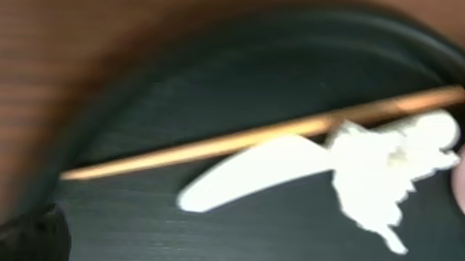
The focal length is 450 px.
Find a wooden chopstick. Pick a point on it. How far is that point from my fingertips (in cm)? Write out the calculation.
Where the fingertips would meet: at (275, 224), depth ≈ 9.5 cm
Wooden chopstick: at (431, 99), depth ≈ 28.3 cm
Forward = object depth - fingertip depth = 28.3 - 9.5 = 18.8 cm
Right of the fingertips ≈ 9.7 cm
Down from the fingertips ≈ -1.3 cm
Distance = √(forward² + right² + down²) = √(18.8² + 9.7² + (-1.3)²) = 21.2 cm
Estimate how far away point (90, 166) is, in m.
0.215
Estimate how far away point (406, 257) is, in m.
0.268
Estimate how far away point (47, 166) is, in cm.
19.9
